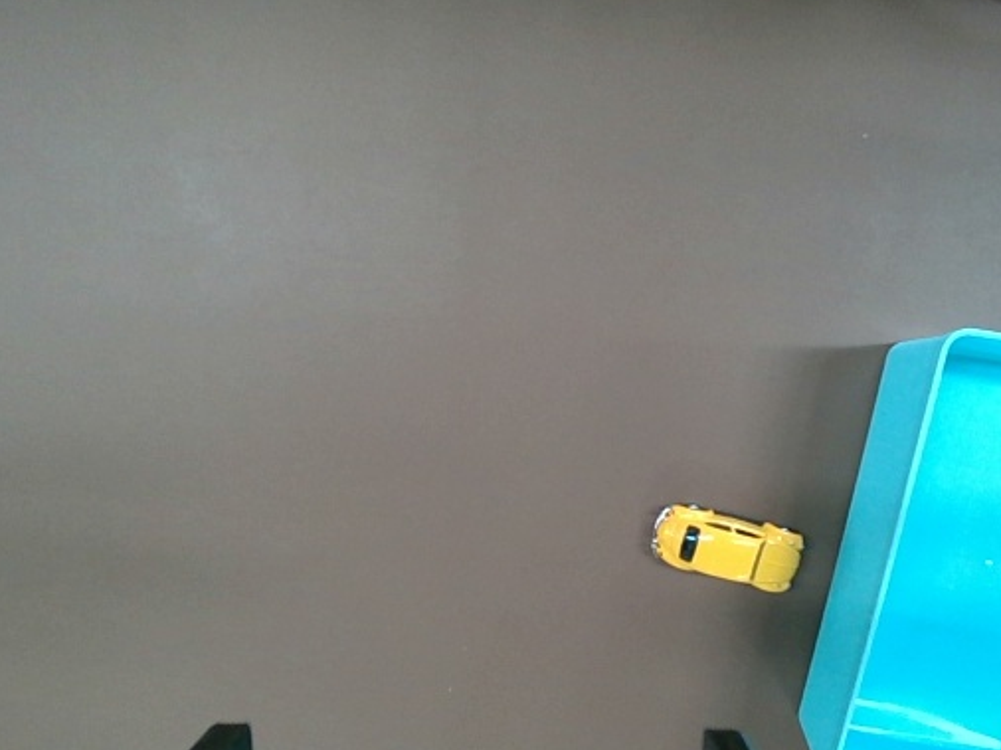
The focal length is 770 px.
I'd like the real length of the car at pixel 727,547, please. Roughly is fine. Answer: 0.11 m
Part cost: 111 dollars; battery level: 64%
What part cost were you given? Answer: 111 dollars
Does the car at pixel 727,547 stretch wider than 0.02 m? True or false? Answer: true
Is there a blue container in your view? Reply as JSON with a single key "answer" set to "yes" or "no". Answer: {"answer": "yes"}
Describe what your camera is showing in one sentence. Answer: A small yellow toy car sits on a plain grey-brown surface beside a bright blue container at the right, with two dark gripper tips at the bottom edge.
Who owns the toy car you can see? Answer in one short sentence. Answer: I can't tell who owns it from the photo.
